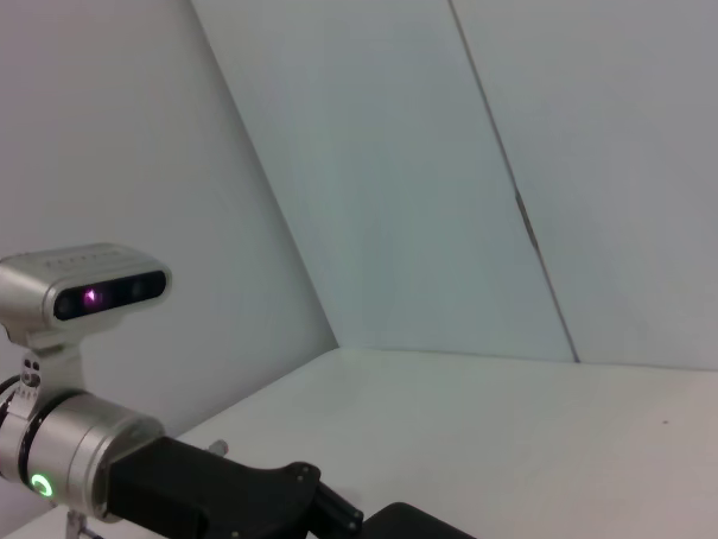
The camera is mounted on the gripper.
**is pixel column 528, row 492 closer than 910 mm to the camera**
yes

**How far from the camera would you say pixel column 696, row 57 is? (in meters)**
0.428

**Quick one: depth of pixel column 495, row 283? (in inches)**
25.4

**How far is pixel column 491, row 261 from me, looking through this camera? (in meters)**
0.638

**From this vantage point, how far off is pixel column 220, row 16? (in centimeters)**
84.4

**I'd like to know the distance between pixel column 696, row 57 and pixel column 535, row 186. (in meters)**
0.160

